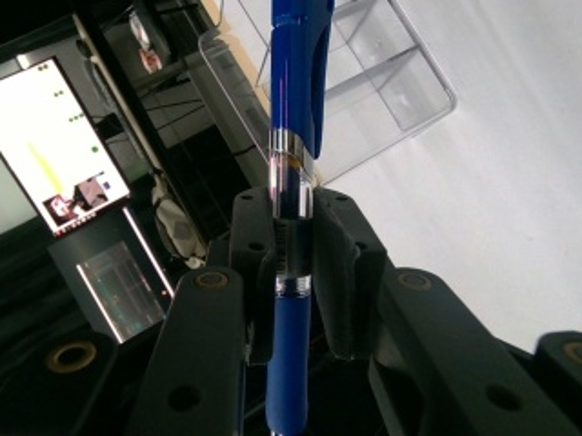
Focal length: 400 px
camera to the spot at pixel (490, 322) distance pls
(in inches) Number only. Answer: 12.8
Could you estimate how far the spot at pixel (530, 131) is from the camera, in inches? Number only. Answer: 8.3
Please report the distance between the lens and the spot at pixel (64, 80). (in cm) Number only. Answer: 162.5
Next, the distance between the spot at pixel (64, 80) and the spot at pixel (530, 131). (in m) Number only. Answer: 1.869
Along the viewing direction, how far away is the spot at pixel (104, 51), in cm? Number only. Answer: 128.4
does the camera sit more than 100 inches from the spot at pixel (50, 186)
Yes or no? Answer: No
